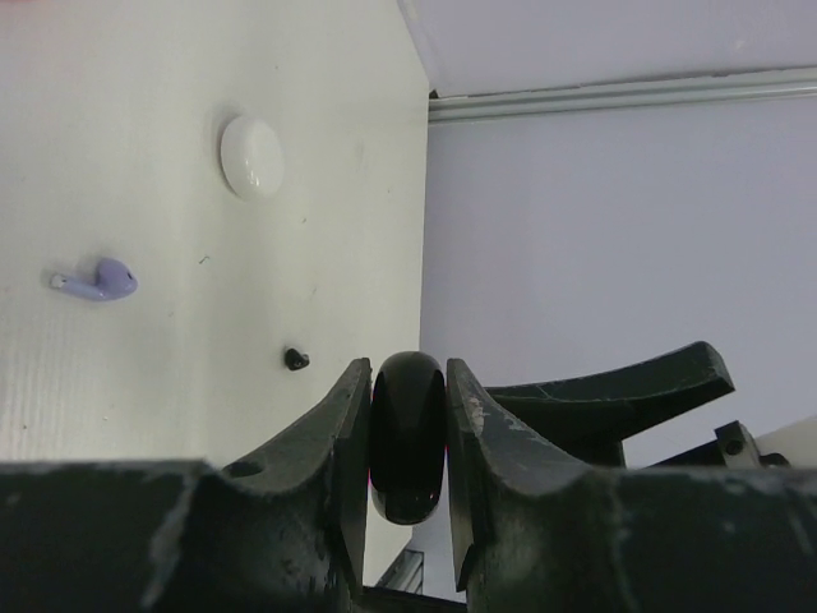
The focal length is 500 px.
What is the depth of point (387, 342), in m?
0.595
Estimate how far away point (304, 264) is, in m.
0.386
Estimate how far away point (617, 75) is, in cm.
76.0
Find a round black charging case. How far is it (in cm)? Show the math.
Position in the image: (409, 441)
Edge pixels: (407, 351), (407, 524)
Apparent size = 524 − 351 = 173 px
Actual size ≈ 4.7 cm
Depth = focal length × actual size ÷ apparent size = 500 × 4.7 ÷ 173 = 13.6 cm
